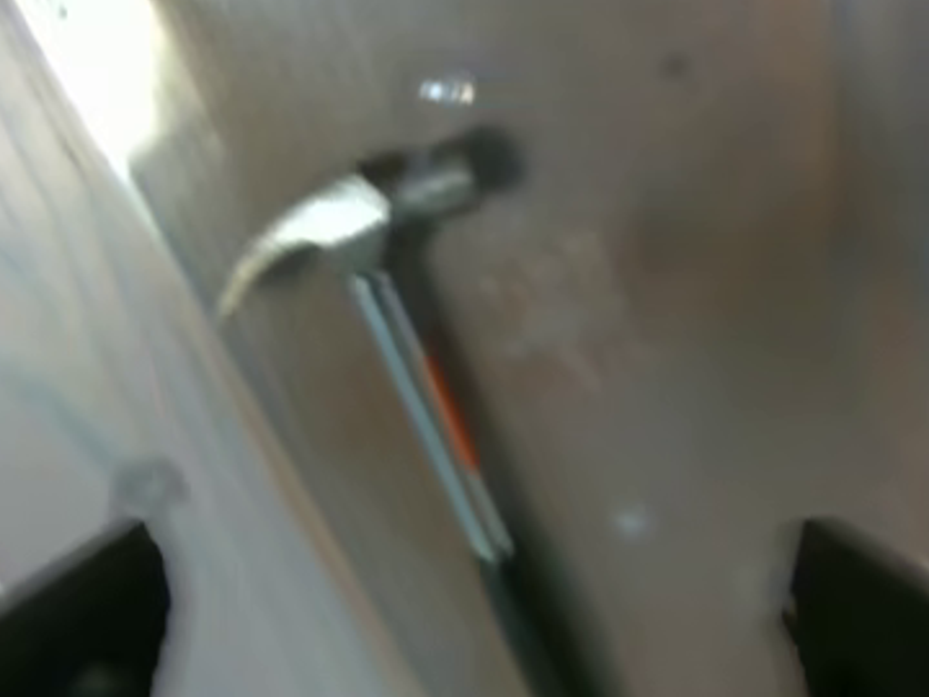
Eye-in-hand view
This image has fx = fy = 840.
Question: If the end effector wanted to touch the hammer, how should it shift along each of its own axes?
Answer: 1.5 cm to the left, 0.9 cm up, 11.4 cm forward

